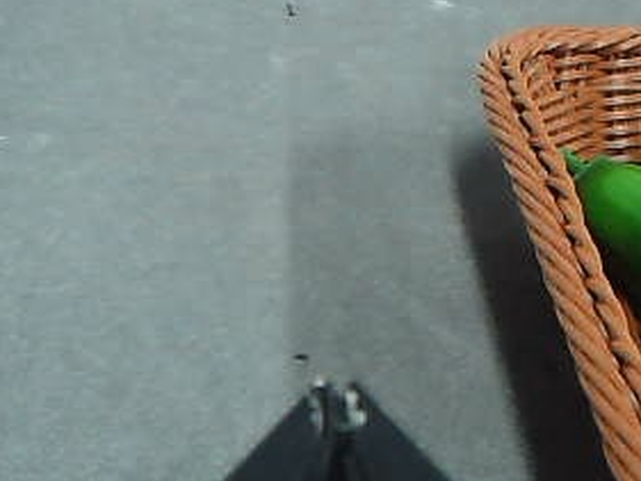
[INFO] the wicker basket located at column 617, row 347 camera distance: 21.7 cm
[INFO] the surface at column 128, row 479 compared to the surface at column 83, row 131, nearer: the surface at column 128, row 479
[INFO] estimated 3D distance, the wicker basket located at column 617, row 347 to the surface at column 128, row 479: 12.7 cm
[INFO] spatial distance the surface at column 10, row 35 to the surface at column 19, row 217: 14.5 cm
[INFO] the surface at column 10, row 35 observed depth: 46.5 cm
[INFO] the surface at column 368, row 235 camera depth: 35.4 cm
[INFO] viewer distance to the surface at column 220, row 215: 36.1 cm
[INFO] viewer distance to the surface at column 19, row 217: 35.4 cm
